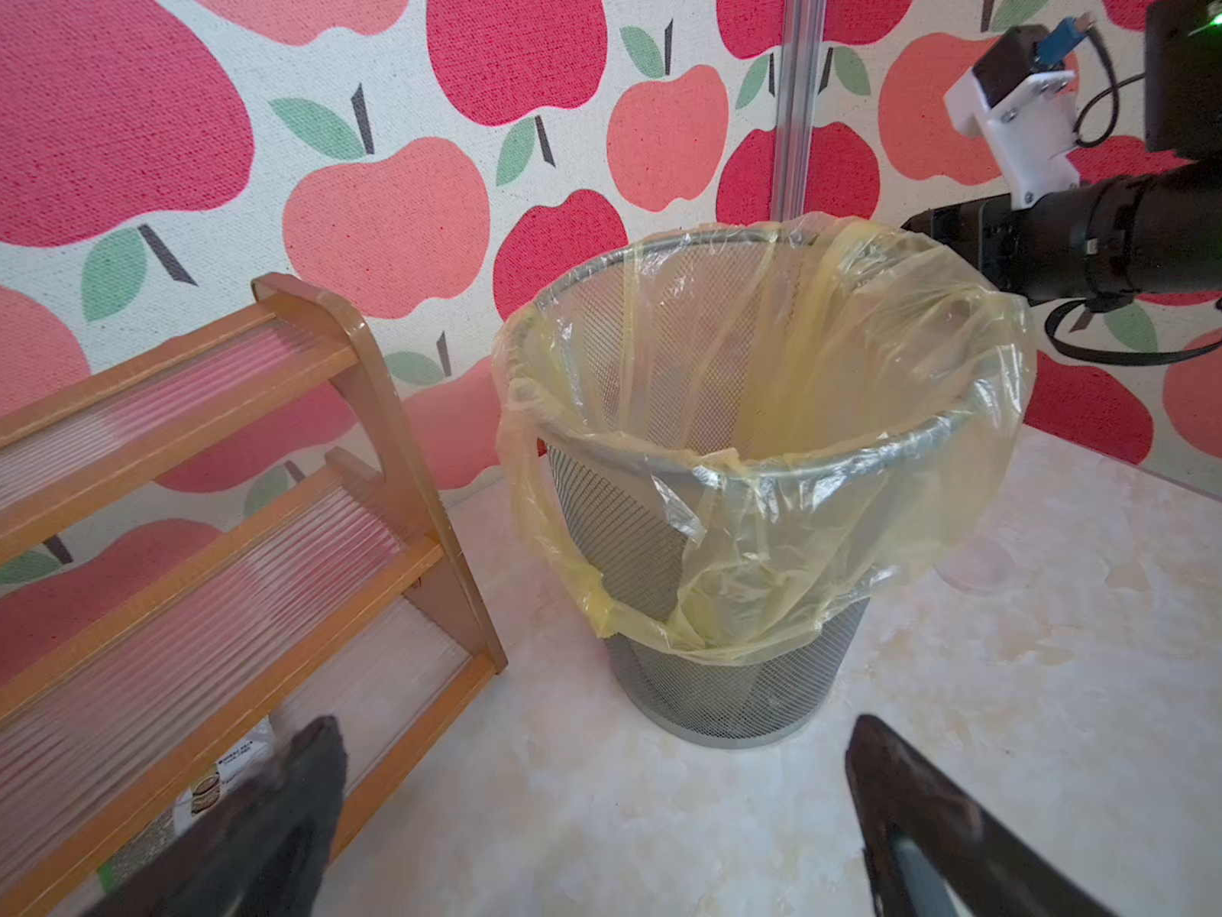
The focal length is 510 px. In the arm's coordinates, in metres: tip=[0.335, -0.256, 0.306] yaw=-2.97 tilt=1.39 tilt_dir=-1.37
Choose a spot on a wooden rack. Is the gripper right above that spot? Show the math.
Wooden rack: at (14, 800)
Spot straight below the gripper: below the image
Offset right in the image ≈ -0.303 m
Offset up in the image ≈ 0.055 m
Image right, in the arm's axes = (cos(yaw), sin(yaw)) = (cos(-2.97), sin(-2.97)) = (-0.985, -0.171)
Image up, in the arm's axes = (-sin(yaw), cos(yaw)) = (0.171, -0.985)
Move = offset right × image right + offset up × image up = -0.303 × (-0.985, -0.171) + 0.055 × (0.171, -0.985) = (0.308, -0.002) m
Goal = tip + move = (0.335, -0.256) + (0.308, -0.002) = (0.643, -0.258) m
Length of the move = √(0.308² + (-0.002)²) = 0.308 m
Lined up (within 0.02 m)? 0.308 ≥ 0.02, so no
